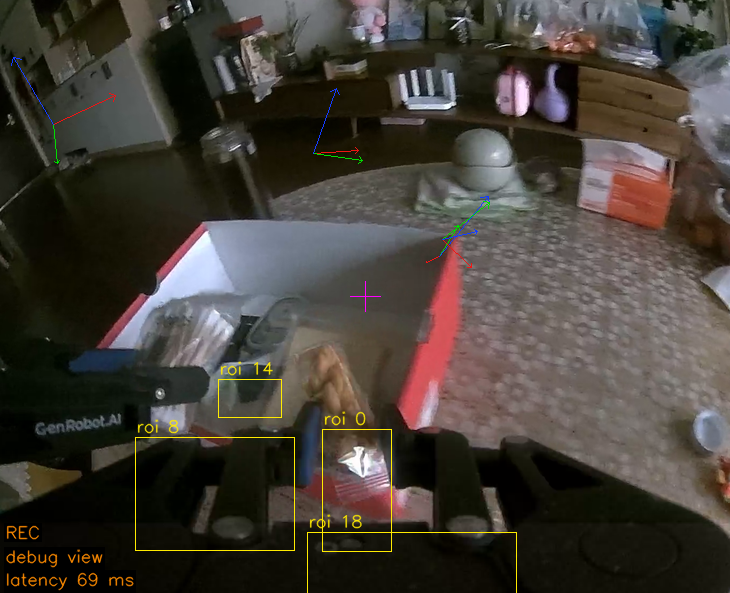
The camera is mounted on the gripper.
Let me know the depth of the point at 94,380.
roughly 11.1 centimetres
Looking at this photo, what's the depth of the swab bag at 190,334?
roughly 20.2 centimetres
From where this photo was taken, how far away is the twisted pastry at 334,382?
roughly 14.6 centimetres
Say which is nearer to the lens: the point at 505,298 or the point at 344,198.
the point at 505,298
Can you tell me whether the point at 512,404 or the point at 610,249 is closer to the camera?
the point at 512,404
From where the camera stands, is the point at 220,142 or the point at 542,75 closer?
the point at 220,142
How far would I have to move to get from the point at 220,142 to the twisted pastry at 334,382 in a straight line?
roughly 39.9 centimetres
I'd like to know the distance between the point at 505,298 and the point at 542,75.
roughly 147.6 centimetres
